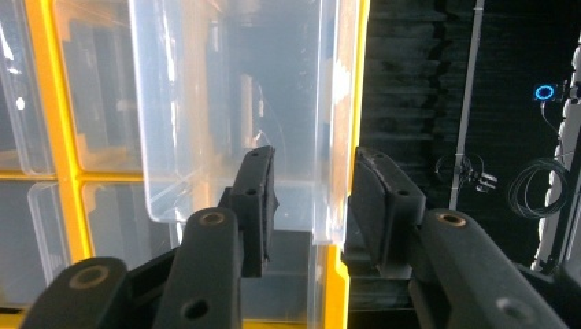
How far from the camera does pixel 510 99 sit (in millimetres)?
1870

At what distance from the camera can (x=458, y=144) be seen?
189.8 centimetres

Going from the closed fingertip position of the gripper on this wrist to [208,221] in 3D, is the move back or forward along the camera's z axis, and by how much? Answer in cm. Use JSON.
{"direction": "back", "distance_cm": 3.9}

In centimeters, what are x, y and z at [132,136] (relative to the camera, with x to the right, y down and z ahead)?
(-10.9, -2.0, 20.5)

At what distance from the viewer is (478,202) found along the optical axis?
191.6 centimetres

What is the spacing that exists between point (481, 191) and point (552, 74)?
34.10 inches

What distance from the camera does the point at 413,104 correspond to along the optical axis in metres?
1.88

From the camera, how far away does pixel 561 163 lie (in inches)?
45.74

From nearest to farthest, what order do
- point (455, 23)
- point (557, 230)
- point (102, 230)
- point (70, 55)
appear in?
1. point (70, 55)
2. point (102, 230)
3. point (557, 230)
4. point (455, 23)

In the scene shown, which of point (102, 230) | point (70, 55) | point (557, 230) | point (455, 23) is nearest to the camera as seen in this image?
point (70, 55)

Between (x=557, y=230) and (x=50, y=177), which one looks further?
(x=557, y=230)

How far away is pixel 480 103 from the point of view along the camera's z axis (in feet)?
6.15

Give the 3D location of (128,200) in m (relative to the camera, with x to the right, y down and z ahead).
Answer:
(-0.117, 0.026, 0.216)

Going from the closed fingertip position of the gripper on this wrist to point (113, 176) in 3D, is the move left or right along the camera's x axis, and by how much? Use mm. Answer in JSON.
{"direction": "left", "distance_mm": 134}

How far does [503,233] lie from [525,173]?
1.03 m

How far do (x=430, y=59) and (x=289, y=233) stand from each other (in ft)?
6.52

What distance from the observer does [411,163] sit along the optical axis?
1.94 metres

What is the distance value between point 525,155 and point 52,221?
2407mm

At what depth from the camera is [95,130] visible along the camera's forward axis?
204 mm

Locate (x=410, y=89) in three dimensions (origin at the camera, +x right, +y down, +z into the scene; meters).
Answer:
(0.764, -0.477, 1.870)

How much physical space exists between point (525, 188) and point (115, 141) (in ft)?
4.63

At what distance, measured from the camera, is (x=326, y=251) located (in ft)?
0.68

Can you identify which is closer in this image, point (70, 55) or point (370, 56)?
point (70, 55)

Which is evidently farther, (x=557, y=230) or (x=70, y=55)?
(x=557, y=230)

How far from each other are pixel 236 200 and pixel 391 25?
6.741ft

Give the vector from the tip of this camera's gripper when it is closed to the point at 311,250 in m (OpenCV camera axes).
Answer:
(0.007, 0.052, 0.098)

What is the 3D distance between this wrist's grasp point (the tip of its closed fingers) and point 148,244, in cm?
16.8
